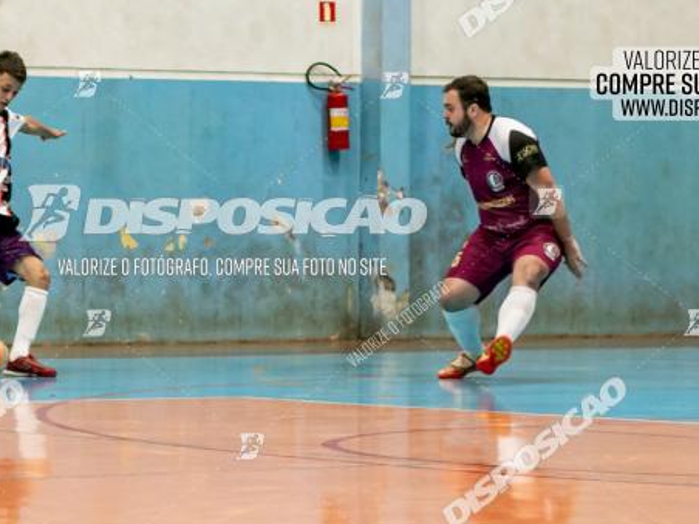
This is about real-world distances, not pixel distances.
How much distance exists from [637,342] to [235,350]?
4.37 meters

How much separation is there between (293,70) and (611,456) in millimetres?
12195

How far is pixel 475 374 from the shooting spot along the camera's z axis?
54.6 ft

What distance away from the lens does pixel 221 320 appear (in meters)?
21.5

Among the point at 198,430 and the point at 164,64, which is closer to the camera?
the point at 198,430

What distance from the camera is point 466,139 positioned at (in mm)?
15736

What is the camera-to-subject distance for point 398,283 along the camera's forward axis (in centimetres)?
2204

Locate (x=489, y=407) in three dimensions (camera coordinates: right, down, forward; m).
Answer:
(0.86, 0.89, 13.17)

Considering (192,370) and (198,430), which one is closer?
(198,430)

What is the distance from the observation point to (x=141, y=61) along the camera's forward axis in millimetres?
20969

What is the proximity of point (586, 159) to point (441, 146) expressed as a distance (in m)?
1.96

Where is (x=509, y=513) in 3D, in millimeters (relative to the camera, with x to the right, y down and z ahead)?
(575, 907, 7746)

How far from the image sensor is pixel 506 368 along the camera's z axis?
1753 centimetres

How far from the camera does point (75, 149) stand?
20.7m

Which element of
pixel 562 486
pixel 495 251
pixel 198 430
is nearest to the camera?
pixel 562 486

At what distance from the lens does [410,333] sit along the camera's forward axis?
2229 cm

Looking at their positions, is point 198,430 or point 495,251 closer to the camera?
point 198,430

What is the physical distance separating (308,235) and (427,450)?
11.6m

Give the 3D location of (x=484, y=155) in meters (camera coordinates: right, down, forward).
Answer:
(0.98, -0.78, 15.60)

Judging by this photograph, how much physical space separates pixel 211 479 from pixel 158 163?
12.4 m

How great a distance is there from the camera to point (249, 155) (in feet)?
70.8

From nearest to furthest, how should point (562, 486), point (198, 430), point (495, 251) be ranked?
point (562, 486)
point (198, 430)
point (495, 251)

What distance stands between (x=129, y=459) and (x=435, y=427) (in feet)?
7.89
